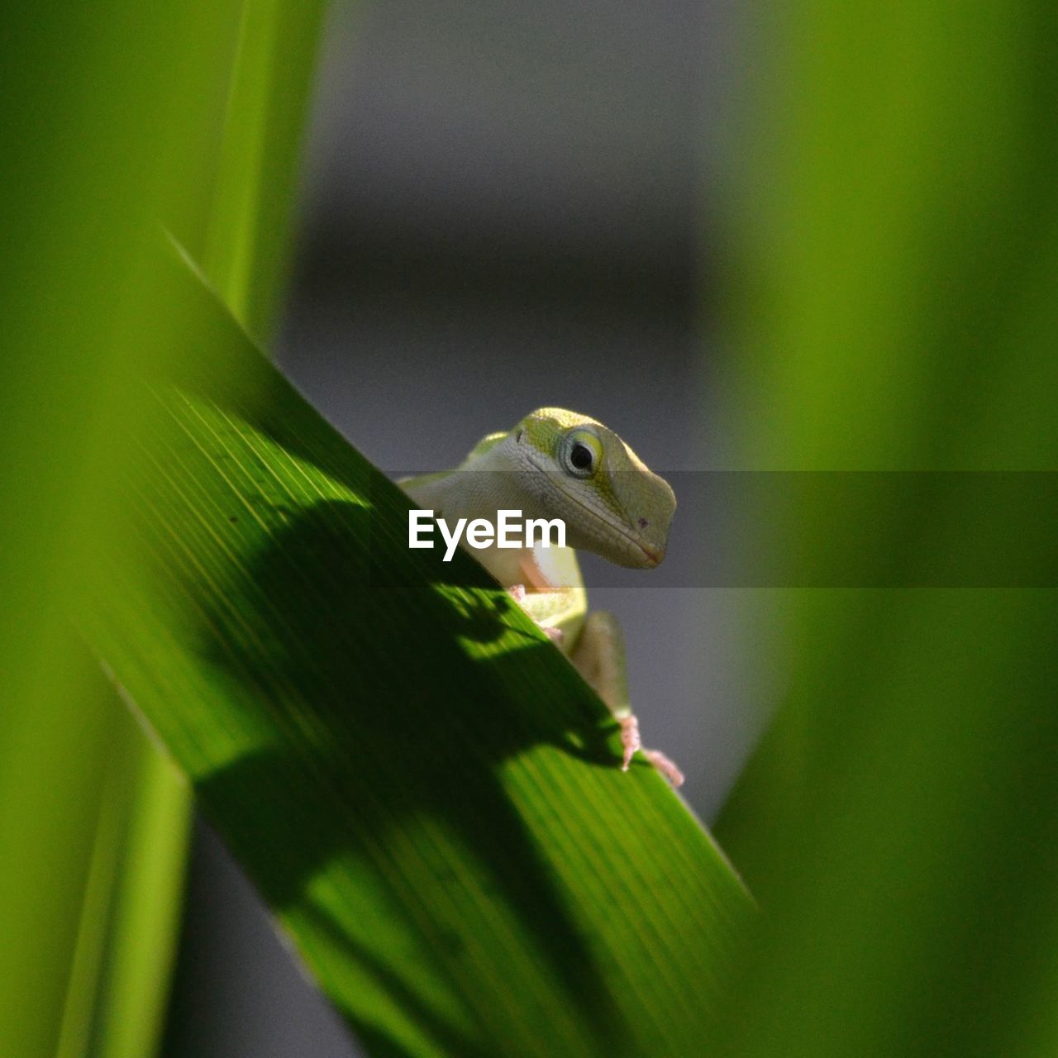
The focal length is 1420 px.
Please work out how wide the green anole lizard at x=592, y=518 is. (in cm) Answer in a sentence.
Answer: In reality, the green anole lizard at x=592, y=518 is 1.4 centimeters wide.
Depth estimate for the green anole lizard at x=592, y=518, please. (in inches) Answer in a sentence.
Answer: Relative to the camera, the green anole lizard at x=592, y=518 sits at a depth of 3.7 inches.
